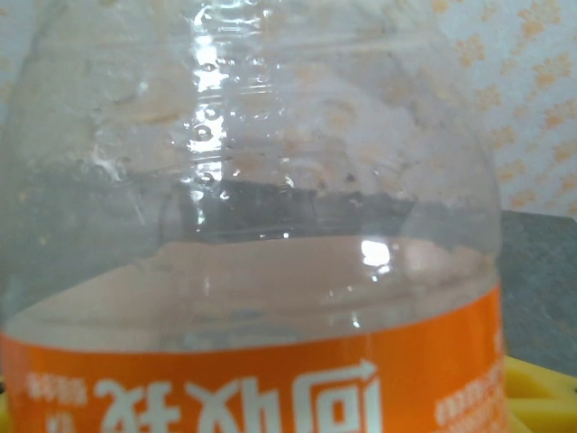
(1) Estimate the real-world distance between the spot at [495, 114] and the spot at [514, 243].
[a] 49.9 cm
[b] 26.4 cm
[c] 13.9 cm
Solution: [b] 26.4 cm
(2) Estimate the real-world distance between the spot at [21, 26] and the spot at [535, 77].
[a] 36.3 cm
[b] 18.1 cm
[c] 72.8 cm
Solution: [c] 72.8 cm
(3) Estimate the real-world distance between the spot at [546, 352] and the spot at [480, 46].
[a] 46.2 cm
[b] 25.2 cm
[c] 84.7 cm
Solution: [a] 46.2 cm
